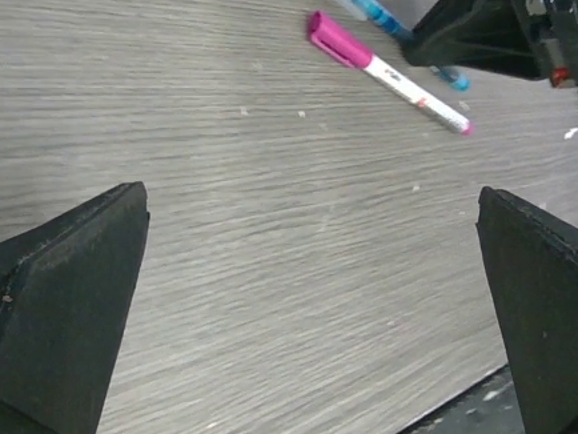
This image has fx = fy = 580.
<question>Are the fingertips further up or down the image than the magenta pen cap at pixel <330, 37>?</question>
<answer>down</answer>
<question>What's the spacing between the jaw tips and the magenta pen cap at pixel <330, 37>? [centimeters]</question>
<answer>15 cm</answer>
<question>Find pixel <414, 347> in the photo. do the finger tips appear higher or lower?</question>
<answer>higher</answer>
